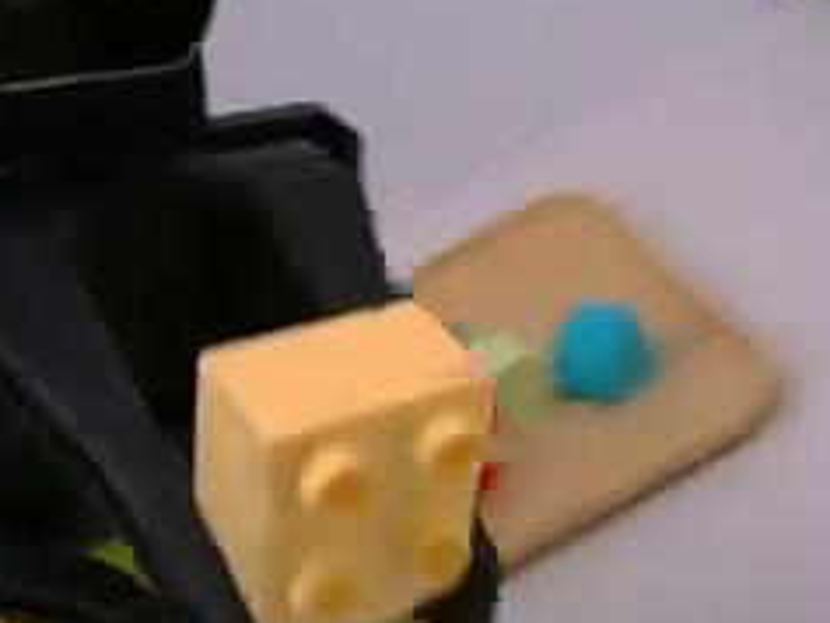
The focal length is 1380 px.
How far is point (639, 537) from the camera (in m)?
0.508
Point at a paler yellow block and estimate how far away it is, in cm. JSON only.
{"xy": [337, 425], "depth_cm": 16.5}
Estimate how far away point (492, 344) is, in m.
0.606
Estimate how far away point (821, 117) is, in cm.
71.1
